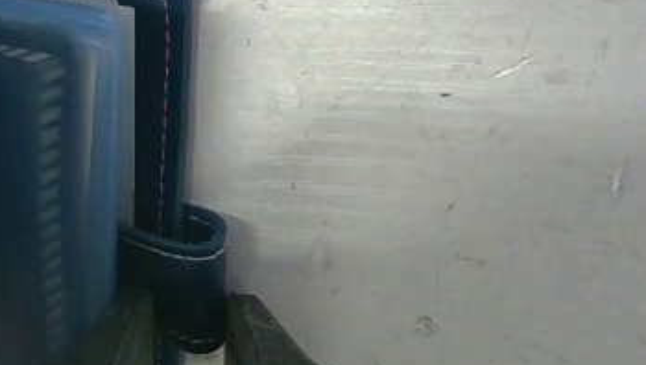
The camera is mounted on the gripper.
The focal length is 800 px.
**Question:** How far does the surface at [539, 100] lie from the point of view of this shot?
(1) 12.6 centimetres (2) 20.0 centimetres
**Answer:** (1) 12.6 centimetres

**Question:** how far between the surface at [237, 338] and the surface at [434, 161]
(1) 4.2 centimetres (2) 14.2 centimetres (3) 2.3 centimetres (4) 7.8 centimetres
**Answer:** (1) 4.2 centimetres

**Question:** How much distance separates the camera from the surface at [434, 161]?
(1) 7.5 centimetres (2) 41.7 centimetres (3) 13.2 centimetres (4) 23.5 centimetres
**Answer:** (3) 13.2 centimetres

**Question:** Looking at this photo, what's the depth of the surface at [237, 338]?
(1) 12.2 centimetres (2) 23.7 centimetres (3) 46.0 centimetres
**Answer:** (1) 12.2 centimetres

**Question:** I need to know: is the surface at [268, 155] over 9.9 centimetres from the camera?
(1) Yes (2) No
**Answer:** (1) Yes

